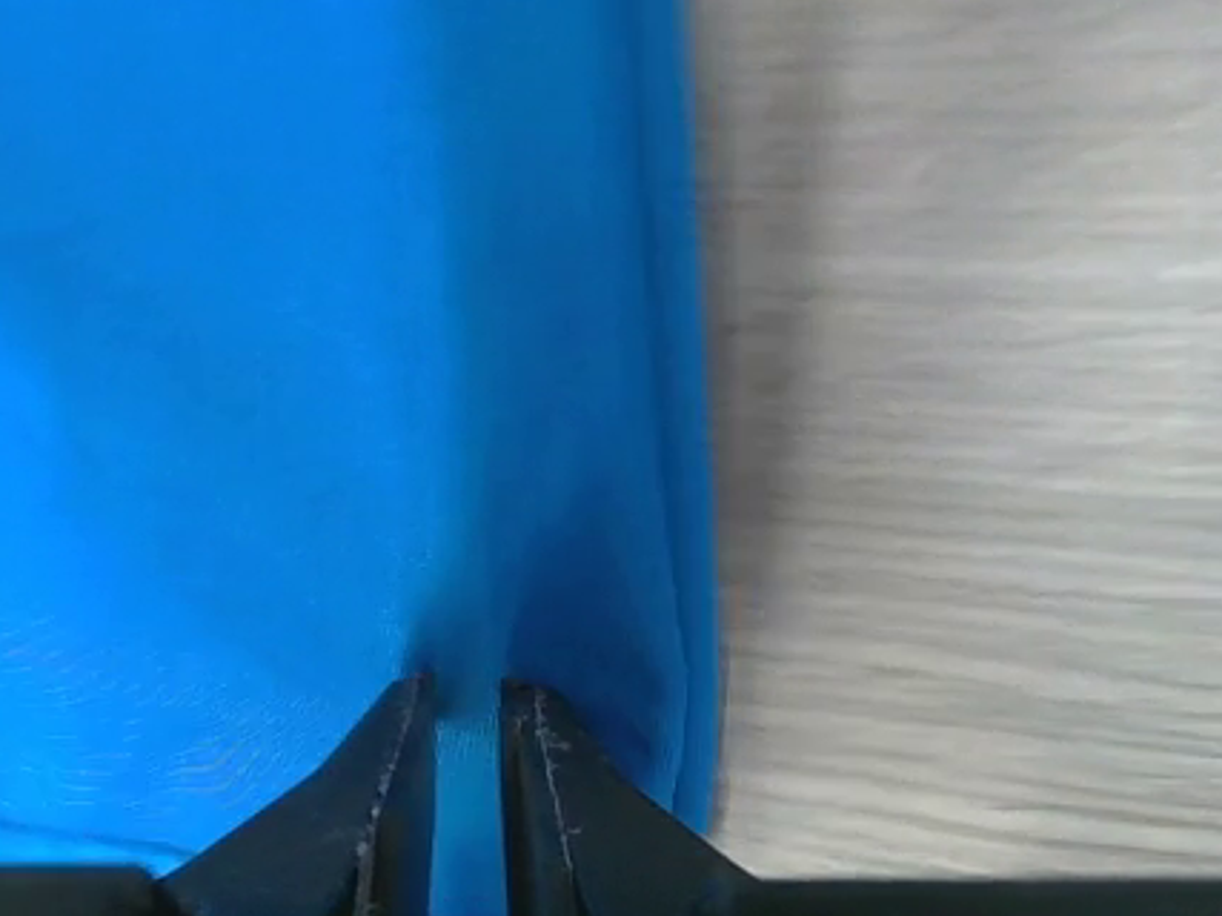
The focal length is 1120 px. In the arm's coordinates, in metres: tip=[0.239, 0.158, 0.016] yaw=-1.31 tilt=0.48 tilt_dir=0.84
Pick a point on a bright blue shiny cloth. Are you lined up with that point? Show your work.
Bright blue shiny cloth: pixel (135, 322)
Where the gripper would land: (472, 715)
Offset right in the picture ~ -0.043 m
Offset up in the picture ~ 0.050 m
Picture right, in the arm's axes = (cos(yaw), sin(yaw)) = (cos(-1.31), sin(-1.31)) = (0.258, -0.966)
Picture up, in the arm's axes = (-sin(yaw), cos(yaw)) = (0.966, 0.258)
Move = offset right * picture right + offset up * picture up = -0.043 * (0.258, -0.966) + 0.050 * (0.966, 0.258) = (0.037, 0.054) m
Goal = tip + move = (0.239, 0.158) + (0.037, 0.054) = (0.276, 0.212) m
Length of the move = sqrt(0.037**2 + 0.054**2) = 0.065 m
Lined up (within 0.02 m)? 0.065 >= 0.02, so no
